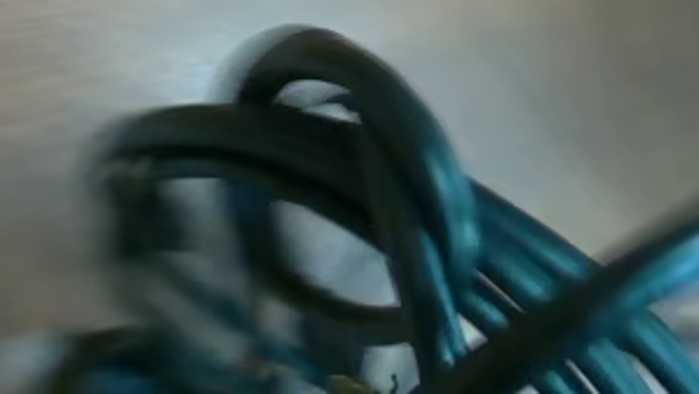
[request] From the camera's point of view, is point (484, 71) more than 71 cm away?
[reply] no
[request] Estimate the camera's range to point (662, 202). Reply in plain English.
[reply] About 56.2 cm.
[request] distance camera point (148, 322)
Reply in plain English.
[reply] That's 24.1 cm.
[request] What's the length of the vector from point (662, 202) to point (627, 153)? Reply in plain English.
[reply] About 6.3 cm, straight-line.
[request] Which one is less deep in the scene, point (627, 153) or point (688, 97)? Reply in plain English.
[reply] It's point (627, 153).
